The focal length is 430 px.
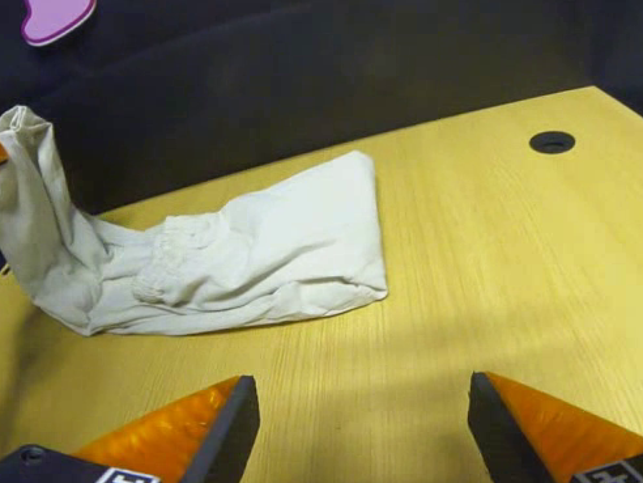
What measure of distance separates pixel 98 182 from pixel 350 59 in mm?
434

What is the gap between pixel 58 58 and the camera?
16.48 inches

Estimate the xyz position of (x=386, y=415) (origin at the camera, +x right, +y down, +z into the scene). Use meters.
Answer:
(0.040, 0.132, 0.255)

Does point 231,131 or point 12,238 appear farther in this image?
point 231,131

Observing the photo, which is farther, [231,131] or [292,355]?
[231,131]

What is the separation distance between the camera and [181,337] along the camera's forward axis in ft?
1.259

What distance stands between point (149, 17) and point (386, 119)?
34.5 centimetres

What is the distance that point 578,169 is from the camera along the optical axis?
369 mm

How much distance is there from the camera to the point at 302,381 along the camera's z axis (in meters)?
0.301

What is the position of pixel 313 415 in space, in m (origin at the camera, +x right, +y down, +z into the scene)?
(-0.008, 0.140, 0.273)

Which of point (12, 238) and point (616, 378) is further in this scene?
point (12, 238)

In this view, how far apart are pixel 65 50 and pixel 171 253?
334 millimetres

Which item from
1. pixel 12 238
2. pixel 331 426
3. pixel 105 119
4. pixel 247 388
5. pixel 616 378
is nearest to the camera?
pixel 247 388

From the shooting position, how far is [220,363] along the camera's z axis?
1.125 feet

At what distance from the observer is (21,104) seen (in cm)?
46.1

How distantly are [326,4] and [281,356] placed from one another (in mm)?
423

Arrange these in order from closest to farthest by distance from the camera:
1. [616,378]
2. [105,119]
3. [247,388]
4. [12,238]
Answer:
1. [247,388]
2. [616,378]
3. [12,238]
4. [105,119]

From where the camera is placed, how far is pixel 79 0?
1.188ft

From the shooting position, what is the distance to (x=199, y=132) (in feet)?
1.760

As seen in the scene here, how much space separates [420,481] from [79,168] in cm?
62.5

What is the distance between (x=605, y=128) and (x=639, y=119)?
0.188 ft

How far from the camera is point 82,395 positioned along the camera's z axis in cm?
35.1

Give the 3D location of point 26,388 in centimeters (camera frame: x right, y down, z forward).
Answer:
(-35.2, 20.7, 38.0)
